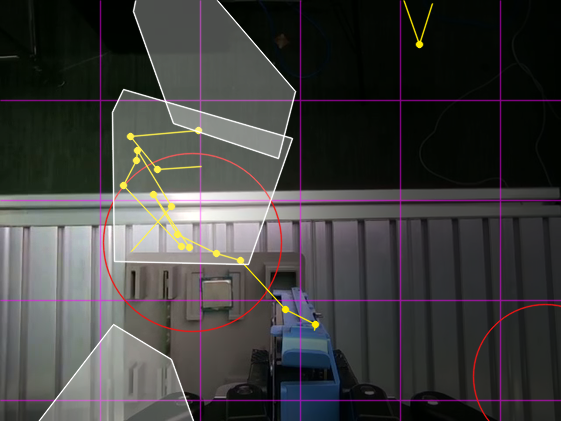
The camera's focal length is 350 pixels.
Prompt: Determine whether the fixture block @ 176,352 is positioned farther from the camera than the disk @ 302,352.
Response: yes

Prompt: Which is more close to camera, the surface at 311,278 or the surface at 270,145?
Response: the surface at 311,278

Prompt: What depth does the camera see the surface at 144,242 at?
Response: about 16.0 inches

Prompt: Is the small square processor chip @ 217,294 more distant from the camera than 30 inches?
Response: no

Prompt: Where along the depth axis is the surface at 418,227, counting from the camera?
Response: about 16.8 inches

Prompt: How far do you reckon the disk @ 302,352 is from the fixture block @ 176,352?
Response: about 12.5 inches

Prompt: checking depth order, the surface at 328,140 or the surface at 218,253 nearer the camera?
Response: the surface at 218,253

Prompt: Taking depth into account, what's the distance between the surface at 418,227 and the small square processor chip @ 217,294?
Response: about 10.0 inches

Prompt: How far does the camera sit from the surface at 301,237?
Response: about 16.4 inches

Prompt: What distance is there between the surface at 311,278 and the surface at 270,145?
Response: about 35.6 inches

